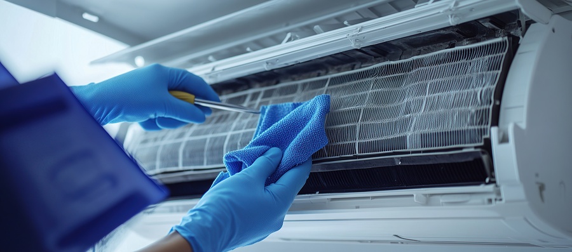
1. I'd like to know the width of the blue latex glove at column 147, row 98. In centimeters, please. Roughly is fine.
I'd put it at 9 centimeters.
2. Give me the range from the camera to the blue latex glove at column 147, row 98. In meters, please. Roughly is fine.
It's about 0.99 meters away.
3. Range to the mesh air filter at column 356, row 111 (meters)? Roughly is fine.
It's about 0.90 meters away.
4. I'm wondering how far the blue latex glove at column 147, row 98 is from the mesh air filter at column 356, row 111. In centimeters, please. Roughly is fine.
It's about 30 centimeters.
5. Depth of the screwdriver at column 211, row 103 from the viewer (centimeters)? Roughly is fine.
100 centimeters or so.
